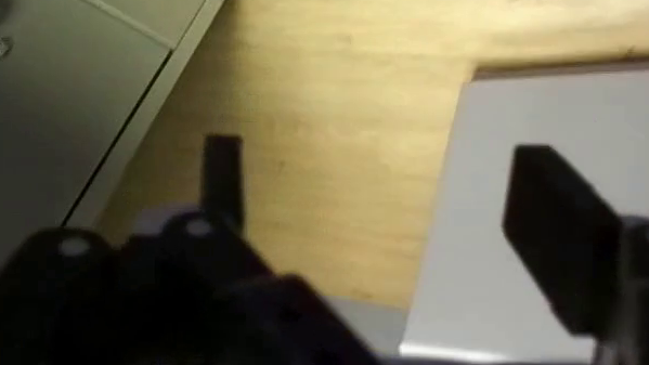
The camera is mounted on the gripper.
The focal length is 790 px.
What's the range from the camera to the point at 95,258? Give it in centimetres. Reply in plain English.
Looks like 11.2 cm.
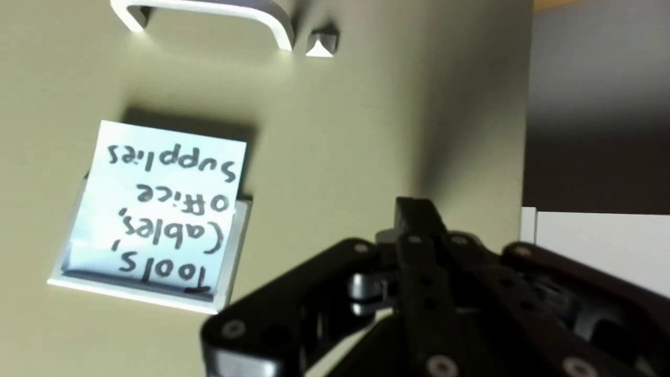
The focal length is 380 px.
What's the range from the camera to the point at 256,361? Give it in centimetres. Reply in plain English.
Looks like 8.4 cm.
